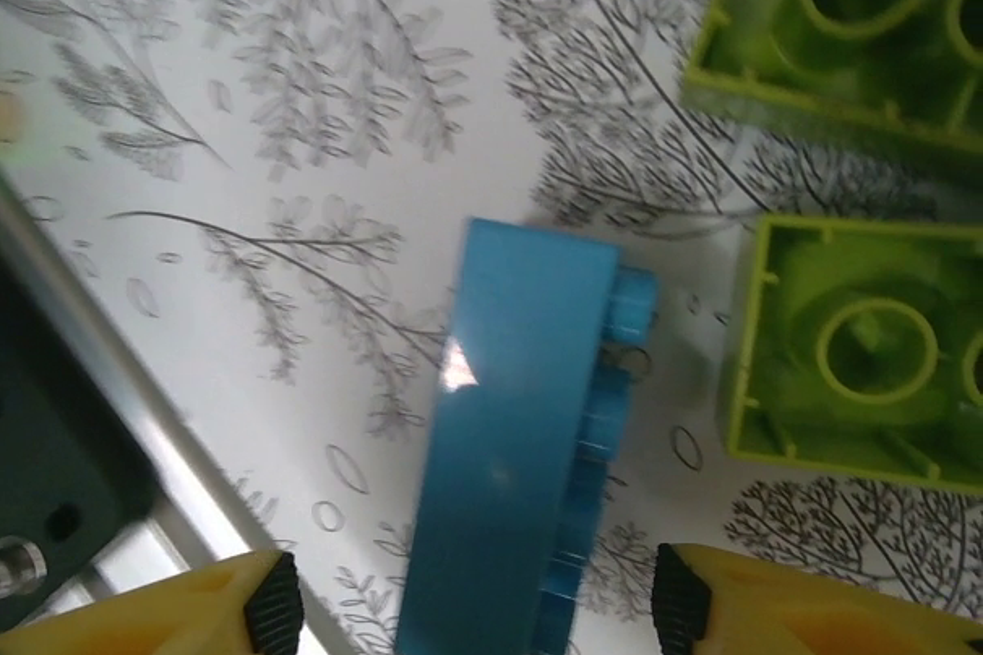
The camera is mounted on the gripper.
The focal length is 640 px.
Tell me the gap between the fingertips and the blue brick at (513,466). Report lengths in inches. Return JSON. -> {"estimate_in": 0.9}
